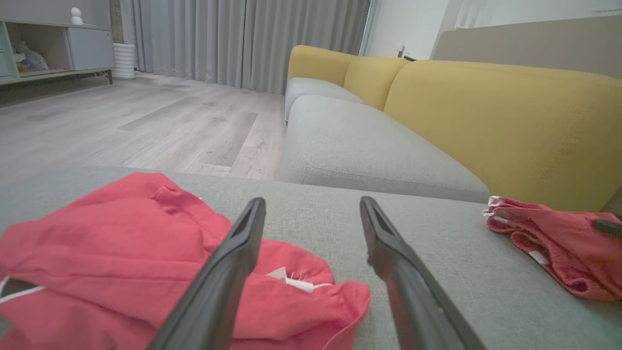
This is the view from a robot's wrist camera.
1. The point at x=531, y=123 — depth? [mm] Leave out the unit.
622
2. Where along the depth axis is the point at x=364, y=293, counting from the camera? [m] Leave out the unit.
0.175
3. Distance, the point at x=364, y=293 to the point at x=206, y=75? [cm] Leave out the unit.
367.8
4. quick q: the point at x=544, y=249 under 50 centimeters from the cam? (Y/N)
Y.
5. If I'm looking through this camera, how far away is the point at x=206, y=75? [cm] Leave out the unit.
316.7
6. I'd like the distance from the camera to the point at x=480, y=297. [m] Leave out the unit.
0.220
